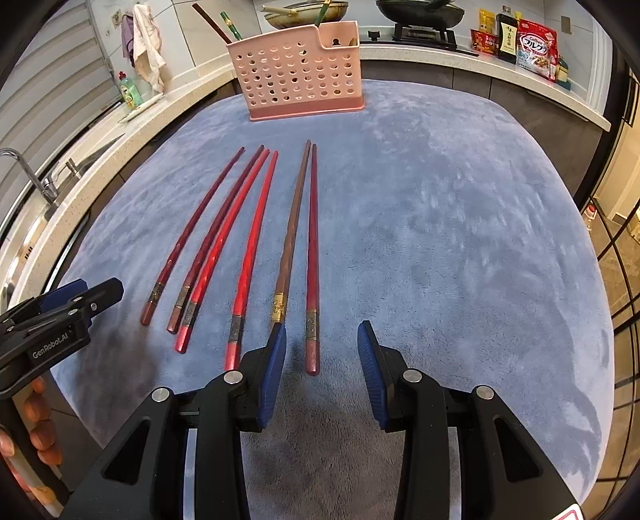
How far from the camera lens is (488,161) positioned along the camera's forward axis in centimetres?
21.8

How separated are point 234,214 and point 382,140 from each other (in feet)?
0.608

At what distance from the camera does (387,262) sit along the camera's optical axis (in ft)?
0.556

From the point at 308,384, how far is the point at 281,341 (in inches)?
1.80

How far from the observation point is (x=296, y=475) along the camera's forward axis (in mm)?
104

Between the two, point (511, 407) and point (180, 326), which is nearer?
point (511, 407)

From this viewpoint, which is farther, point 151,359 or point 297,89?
point 297,89

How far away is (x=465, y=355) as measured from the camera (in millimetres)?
127

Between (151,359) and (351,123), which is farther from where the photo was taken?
(351,123)

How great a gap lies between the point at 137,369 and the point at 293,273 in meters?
0.154

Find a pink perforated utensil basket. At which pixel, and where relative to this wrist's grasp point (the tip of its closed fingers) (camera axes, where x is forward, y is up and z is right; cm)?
[298, 72], offset (13.5, 31.0, -3.4)

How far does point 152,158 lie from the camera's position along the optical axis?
0.359 meters

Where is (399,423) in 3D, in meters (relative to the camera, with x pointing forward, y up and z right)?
(0.065, -0.049, 0.025)

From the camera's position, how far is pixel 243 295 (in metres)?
0.167

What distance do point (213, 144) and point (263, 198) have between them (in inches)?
7.73

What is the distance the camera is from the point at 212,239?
0.205 meters

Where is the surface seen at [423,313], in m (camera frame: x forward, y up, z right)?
(0.146, -0.028, 0.064)

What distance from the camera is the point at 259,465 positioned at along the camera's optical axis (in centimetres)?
10.9
